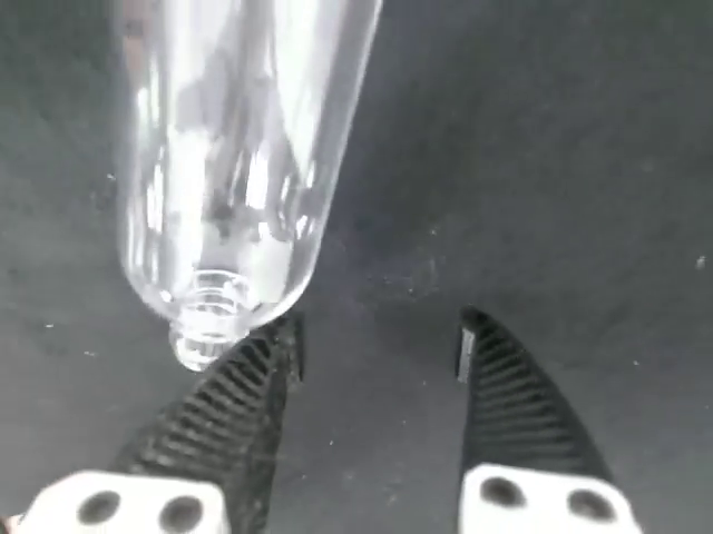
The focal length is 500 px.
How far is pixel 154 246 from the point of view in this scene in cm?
13.7

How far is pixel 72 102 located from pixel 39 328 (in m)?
0.079

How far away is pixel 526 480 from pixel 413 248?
0.226 feet

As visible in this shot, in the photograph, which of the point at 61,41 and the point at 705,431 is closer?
the point at 61,41

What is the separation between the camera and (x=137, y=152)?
126mm

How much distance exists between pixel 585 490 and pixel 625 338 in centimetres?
8.2

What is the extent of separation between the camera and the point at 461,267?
13.6cm

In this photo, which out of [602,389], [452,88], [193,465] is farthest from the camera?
[602,389]

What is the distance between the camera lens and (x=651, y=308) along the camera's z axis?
0.138 m

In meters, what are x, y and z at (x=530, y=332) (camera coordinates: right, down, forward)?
(0.052, 0.021, 0.145)

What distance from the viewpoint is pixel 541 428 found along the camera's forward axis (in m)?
0.091

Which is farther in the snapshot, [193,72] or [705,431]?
[705,431]

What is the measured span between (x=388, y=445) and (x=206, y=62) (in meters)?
0.135

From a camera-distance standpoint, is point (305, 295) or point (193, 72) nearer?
point (193, 72)

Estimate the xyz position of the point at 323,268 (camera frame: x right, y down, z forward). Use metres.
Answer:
(-0.007, 0.002, 0.140)

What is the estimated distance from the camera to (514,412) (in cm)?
9.6

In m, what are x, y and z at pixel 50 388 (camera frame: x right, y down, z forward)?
(-0.104, 0.045, 0.176)

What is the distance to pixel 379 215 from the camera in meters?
0.130

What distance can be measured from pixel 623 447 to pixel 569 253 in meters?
0.080

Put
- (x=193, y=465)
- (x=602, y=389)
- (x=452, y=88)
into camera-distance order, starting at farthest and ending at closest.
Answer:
1. (x=602, y=389)
2. (x=452, y=88)
3. (x=193, y=465)

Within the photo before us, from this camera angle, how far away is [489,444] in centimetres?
8.9

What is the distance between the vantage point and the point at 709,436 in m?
0.161
